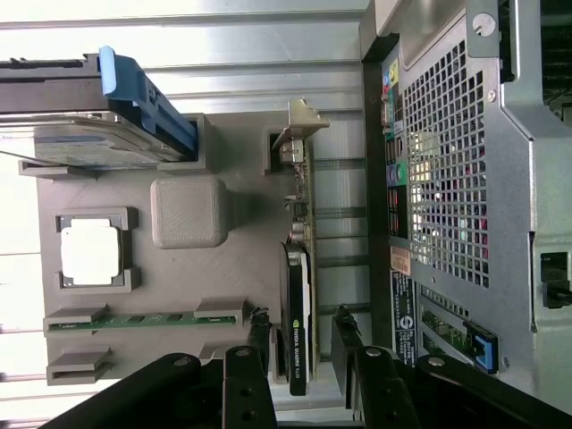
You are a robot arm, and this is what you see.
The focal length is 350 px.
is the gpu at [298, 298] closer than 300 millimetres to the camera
Yep
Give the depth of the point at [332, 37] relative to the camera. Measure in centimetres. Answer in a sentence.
The point at [332, 37] is at a depth of 28.1 centimetres.
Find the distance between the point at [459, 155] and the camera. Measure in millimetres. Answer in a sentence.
The point at [459, 155] lies at roughly 167 millimetres from the camera.
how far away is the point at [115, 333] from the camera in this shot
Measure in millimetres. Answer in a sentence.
Seen from the camera, the point at [115, 333] lies at a depth of 278 millimetres.
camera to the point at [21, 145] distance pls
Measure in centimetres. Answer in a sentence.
The camera is separated from the point at [21, 145] by 16.9 centimetres.
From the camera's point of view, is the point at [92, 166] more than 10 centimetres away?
Yep
